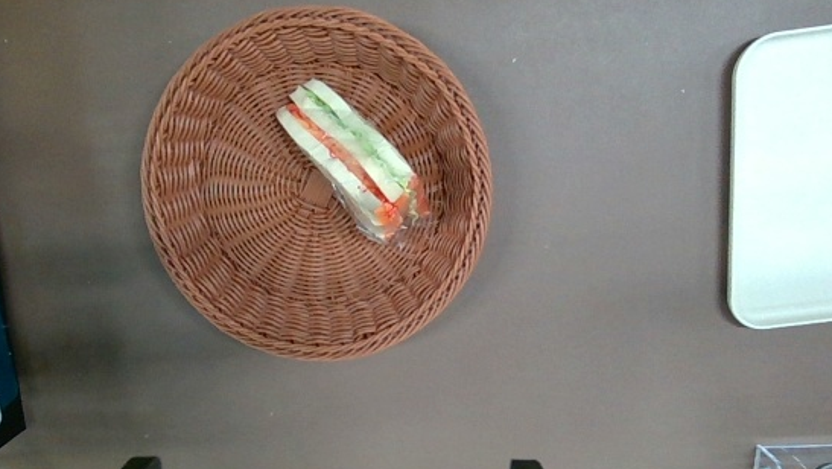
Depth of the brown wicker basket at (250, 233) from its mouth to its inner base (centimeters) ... 4.2
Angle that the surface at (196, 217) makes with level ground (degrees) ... 51
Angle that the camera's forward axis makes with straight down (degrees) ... 11
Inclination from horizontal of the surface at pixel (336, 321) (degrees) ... 50
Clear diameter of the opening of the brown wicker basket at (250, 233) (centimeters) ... 27.4
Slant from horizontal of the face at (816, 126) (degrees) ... 2
